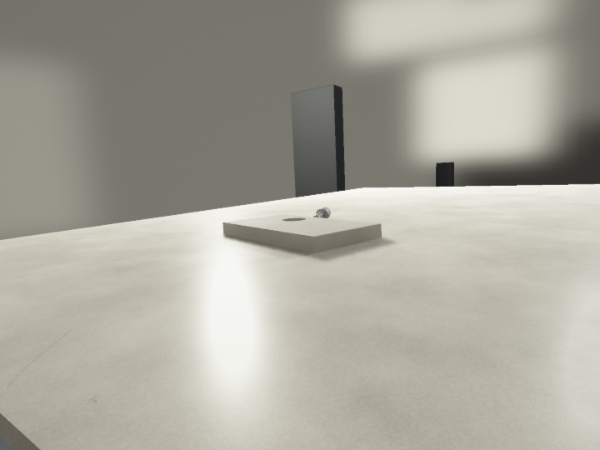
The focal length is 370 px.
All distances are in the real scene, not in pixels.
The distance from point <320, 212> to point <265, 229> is 11 cm.
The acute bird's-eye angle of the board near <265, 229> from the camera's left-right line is 51°.
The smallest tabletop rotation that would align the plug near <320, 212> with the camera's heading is 14°.
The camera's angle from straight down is 82°.
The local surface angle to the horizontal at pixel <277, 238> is 90°.
